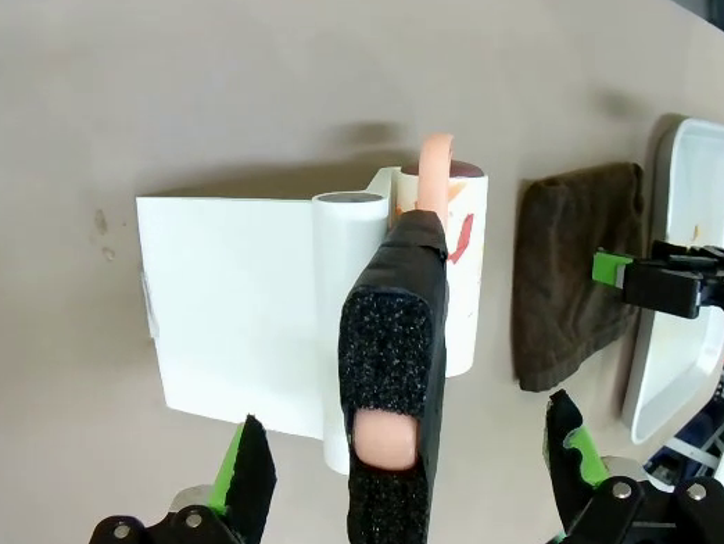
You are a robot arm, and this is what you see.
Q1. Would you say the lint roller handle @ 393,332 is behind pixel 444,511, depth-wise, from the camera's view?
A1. no

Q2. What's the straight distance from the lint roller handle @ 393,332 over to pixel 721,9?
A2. 154 in

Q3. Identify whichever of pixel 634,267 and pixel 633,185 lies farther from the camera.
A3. pixel 633,185

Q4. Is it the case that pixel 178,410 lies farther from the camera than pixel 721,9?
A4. no

